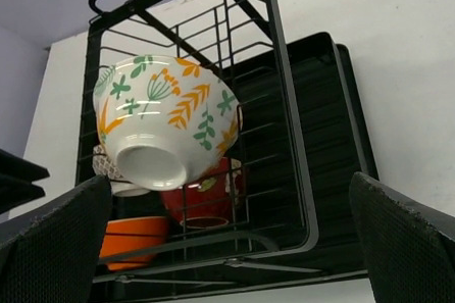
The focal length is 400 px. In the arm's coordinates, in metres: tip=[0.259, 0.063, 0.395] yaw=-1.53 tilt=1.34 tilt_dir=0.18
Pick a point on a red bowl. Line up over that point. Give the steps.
Red bowl: at (207, 207)
Spot straight below the gripper: (408, 262)
Offset right in the picture ~ -0.190 m
Offset up in the picture ~ 0.060 m
Picture right, in the arm's axes = (cos(yaw), sin(yaw)) = (cos(-1.53), sin(-1.53)) = (0.041, -0.999)
Picture up, in the arm's axes = (-sin(yaw), cos(yaw)) = (0.999, 0.041)
Move = offset right * picture right + offset up * picture up = -0.190 * (0.041, -0.999) + 0.060 * (0.999, 0.041) = (0.052, 0.192) m
Target = tip + move = (0.259, 0.063) + (0.052, 0.192) = (0.311, 0.255) m
Length of the move = sqrt(0.052**2 + 0.192**2) = 0.199 m
Lined up before moving (within 0.02 m)? 0.199 >= 0.02, so no
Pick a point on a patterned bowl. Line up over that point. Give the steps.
Patterned bowl: at (166, 112)
Spot straight below the gripper: (408, 262)
Offset right in the picture ~ -0.085 m
Offset up in the picture ~ 0.071 m
Picture right, in the arm's axes = (cos(yaw), sin(yaw)) = (cos(-1.53), sin(-1.53)) = (0.041, -0.999)
Picture up, in the arm's axes = (-sin(yaw), cos(yaw)) = (0.999, 0.041)
Move = offset right * picture right + offset up * picture up = -0.085 * (0.041, -0.999) + 0.071 * (0.999, 0.041) = (0.067, 0.088) m
Target = tip + move = (0.259, 0.063) + (0.067, 0.088) = (0.326, 0.151) m
Length of the move = sqrt(0.067**2 + 0.088**2) = 0.111 m
Lined up before moving (within 0.02 m)? 0.111 >= 0.02, so no
